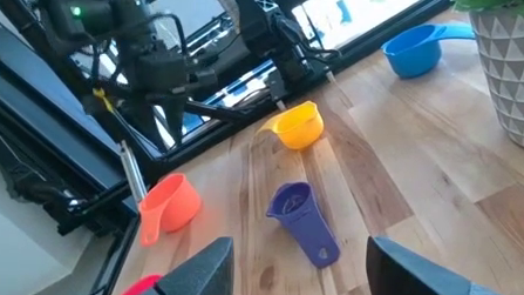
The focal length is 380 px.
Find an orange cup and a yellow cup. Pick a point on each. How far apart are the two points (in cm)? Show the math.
Orange cup: pixel (171, 203), depth ≈ 56.0 cm
Yellow cup: pixel (297, 126), depth ≈ 53.4 cm
Offset in the image plane ≈ 21.3 cm
Depth offset = 56.0 - 53.4 = 2.6 cm
Total distance = √(offset in the image plane² + depth offset²) = √(21.3² + 2.6²) = 21.5 cm
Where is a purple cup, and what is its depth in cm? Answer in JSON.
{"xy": [293, 208], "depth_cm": 43.7}
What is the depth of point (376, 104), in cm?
53.9
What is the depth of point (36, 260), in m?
2.974
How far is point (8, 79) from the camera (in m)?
2.604
